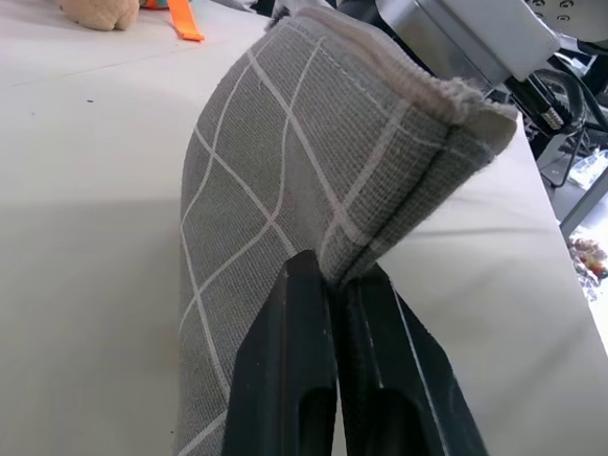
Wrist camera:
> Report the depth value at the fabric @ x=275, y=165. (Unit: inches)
4.6 in
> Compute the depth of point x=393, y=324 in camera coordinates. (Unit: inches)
2.5 in
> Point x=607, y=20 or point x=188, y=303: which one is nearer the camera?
Point x=188, y=303
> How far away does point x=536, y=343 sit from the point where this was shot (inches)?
8.0 in
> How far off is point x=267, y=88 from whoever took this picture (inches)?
4.9 in
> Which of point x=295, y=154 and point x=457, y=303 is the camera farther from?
Point x=457, y=303
